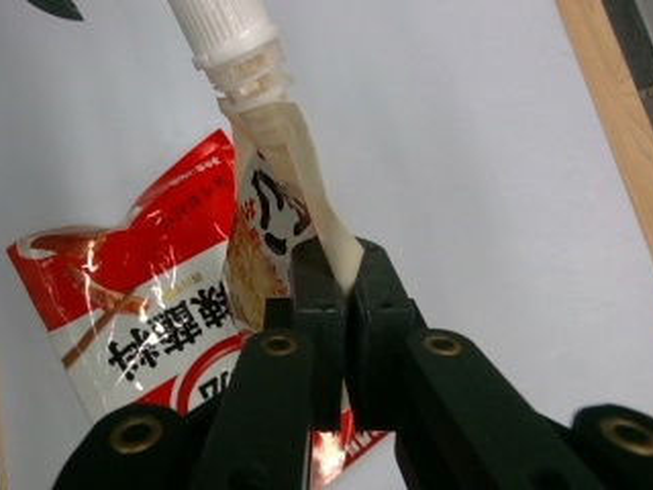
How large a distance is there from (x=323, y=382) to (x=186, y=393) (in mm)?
205

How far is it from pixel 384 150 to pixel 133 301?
211mm

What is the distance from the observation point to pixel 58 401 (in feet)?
0.800

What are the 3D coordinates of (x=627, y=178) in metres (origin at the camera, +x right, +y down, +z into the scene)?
(0.283, -0.063, 0.435)

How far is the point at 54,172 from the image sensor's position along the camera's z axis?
0.272 meters

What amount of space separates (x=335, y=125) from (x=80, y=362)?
0.235 meters

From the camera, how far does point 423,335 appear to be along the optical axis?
0.076 meters

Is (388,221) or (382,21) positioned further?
(382,21)

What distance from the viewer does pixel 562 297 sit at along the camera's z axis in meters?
0.360

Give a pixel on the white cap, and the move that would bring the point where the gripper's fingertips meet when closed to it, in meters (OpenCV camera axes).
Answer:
(223, 29), offset (-0.020, -0.045, -0.035)

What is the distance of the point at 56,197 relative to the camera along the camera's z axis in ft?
0.883

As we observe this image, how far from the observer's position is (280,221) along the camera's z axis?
117mm

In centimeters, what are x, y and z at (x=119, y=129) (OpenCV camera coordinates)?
(-14.0, -7.8, 29.1)

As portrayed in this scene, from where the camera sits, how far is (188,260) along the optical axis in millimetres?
268

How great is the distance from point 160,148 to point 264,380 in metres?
0.270

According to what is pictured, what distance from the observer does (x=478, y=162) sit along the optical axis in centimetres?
36.8

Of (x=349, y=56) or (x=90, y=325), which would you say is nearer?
(x=90, y=325)

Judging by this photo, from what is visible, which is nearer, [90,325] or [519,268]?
[90,325]
